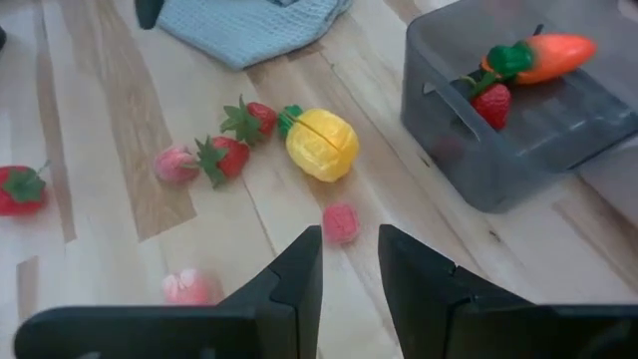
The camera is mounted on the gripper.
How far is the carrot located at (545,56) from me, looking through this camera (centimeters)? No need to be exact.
Maybe 27 centimeters.
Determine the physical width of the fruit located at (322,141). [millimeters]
I'd say 45 millimeters.
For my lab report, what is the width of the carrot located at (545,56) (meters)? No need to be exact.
About 0.04 meters across.
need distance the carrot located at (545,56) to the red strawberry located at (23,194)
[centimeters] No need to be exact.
Estimated: 43 centimeters.
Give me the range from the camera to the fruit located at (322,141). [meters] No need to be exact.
It's 0.23 meters away.
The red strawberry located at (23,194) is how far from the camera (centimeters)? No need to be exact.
Somewhere near 24 centimeters.
